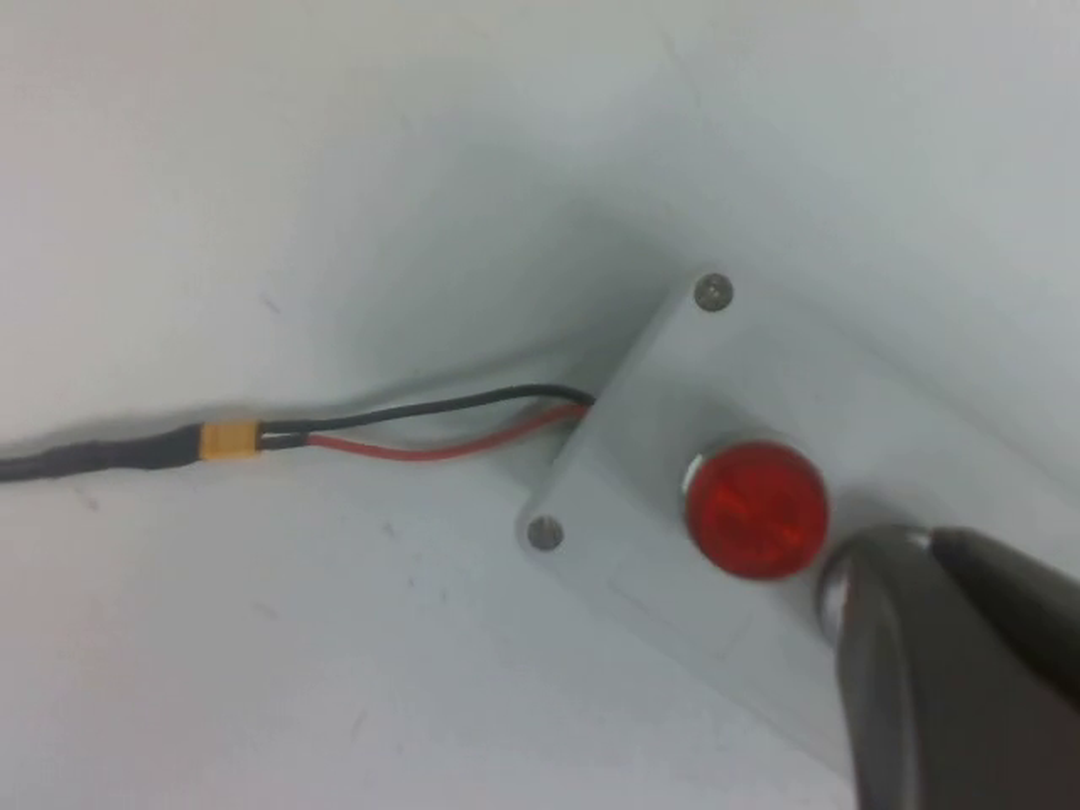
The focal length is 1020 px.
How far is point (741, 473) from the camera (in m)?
0.192
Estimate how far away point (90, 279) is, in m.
0.294
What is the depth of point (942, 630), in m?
0.078
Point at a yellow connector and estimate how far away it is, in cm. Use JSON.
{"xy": [226, 439], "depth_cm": 28.8}
